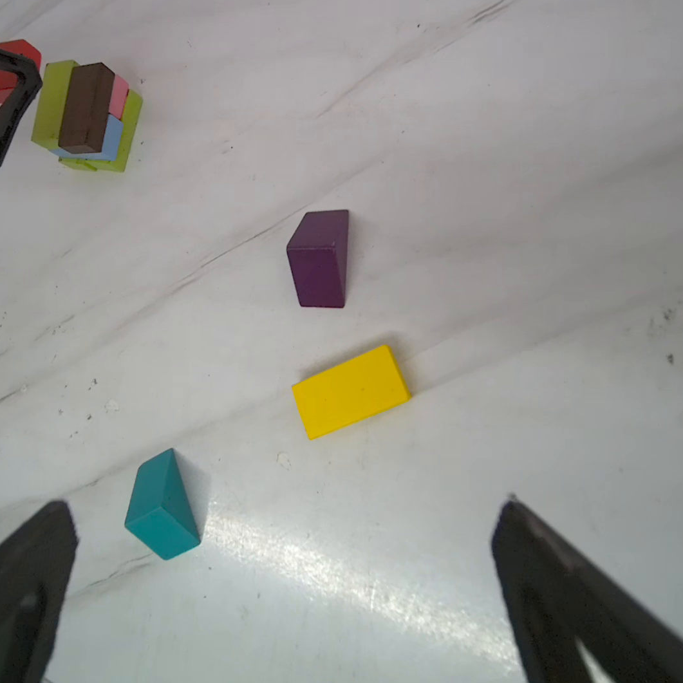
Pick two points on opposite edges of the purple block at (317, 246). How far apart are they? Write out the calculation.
Physical size ≈ 5.6 cm
Edges: (314, 307), (319, 211)
Apparent size = sqrt((319 - 314)^2 + (307 - 211)^2) = 96 px
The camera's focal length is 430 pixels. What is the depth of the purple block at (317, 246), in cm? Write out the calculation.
Depth = focal length * physical size / apparent size = 430 * 5.6 / 96 = 25.1 cm
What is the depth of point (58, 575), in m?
0.089
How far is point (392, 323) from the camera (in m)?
0.250
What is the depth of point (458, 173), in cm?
24.9
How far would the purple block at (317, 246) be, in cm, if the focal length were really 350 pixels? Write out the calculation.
Depth = focal length * physical size / apparent size = 350 * 5.6 / 96 = 20.4 cm
